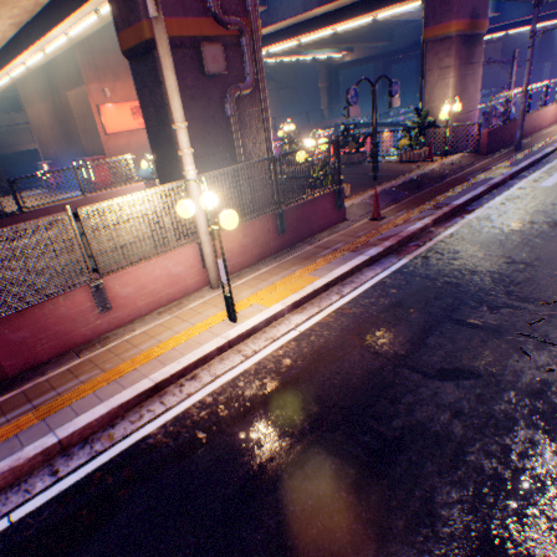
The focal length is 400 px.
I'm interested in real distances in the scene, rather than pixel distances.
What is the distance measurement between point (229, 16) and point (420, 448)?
972 centimetres

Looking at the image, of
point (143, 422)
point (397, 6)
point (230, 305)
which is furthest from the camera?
point (397, 6)

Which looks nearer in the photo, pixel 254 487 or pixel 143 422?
pixel 254 487

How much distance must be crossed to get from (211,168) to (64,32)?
8230 millimetres

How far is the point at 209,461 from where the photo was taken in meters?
4.25

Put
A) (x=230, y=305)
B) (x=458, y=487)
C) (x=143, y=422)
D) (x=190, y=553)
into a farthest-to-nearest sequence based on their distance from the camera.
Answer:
(x=230, y=305), (x=143, y=422), (x=458, y=487), (x=190, y=553)

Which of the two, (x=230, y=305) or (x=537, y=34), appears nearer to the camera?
(x=230, y=305)

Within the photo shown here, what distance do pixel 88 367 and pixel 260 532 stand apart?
401 cm

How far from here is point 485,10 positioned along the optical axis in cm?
1877

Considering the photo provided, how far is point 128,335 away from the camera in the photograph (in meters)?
6.92

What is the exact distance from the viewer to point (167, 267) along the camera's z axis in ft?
25.3

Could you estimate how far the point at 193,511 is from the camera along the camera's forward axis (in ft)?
12.1

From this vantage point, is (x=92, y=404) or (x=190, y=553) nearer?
(x=190, y=553)

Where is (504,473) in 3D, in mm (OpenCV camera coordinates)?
(2141, 1872, 3755)

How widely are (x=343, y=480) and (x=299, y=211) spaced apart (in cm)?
733

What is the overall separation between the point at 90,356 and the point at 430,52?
18653 millimetres

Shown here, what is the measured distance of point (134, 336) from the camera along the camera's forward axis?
6.86 meters

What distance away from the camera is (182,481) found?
13.2 feet

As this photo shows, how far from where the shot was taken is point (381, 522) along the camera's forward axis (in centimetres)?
340

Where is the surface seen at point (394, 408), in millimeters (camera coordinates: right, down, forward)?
(1386, 1583, 4736)

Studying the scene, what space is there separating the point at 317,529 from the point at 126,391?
10.6 feet

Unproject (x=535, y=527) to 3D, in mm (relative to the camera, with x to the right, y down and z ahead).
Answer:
(2122, 2081, 3236)

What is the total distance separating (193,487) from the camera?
155 inches
